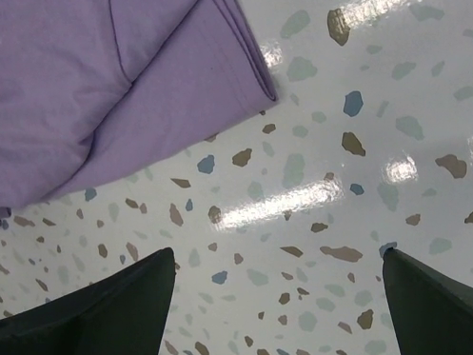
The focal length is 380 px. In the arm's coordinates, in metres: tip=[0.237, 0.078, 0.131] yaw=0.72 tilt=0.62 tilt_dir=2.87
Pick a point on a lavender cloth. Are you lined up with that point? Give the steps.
Lavender cloth: pixel (99, 76)
Going straight down, the gripper lands at: (345, 179)
Gap right in the image ~ -0.170 m
Gap up in the image ~ 0.067 m
Image right, in the arm's axes = (cos(yaw), sin(yaw)) = (cos(0.72), sin(0.72)) = (0.752, 0.659)
Image up, in the arm's axes = (-sin(yaw), cos(yaw)) = (-0.659, 0.752)
Move = gap right * image right + gap up * image up = -0.170 * (0.752, 0.659) + 0.067 * (-0.659, 0.752) = (-0.172, -0.062) m
Goal = tip + move = (0.237, 0.078) + (-0.172, -0.062) = (0.065, 0.016) m
Length of the move = sqrt((-0.172)**2 + (-0.062)**2) = 0.183 m
Lined up (within 0.02 m)? 0.183 >= 0.02, so no
